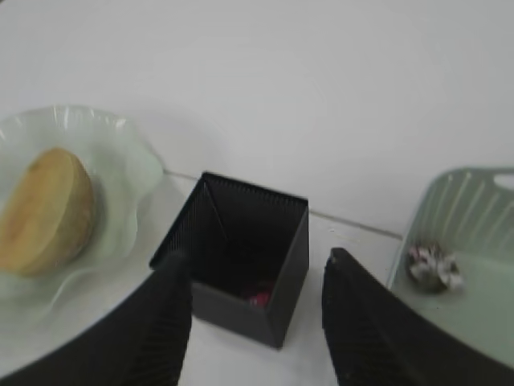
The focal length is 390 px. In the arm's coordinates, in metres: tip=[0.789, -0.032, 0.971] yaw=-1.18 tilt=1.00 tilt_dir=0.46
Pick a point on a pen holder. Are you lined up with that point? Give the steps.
Pen holder: pixel (284, 273)
Going straight down, the gripper lands at: (278, 357)
Gap right in the image ~ 0.009 m
Gap up in the image ~ 0.029 m
Image right, in the arm's axes = (cos(yaw), sin(yaw)) = (cos(-1.18), sin(-1.18)) = (0.381, -0.925)
Image up, in the arm's axes = (-sin(yaw), cos(yaw)) = (0.925, 0.381)
Move = gap right * image right + gap up * image up = 0.009 * (0.381, -0.925) + 0.029 * (0.925, 0.381) = (0.030, 0.003) m
Target = tip + move = (0.789, -0.032) + (0.030, 0.003) = (0.819, -0.029) m
Distance to move = sqrt(0.030**2 + 0.003**2) = 0.030 m
Lined up (within 0.02 m)? 0.030 >= 0.02, so no
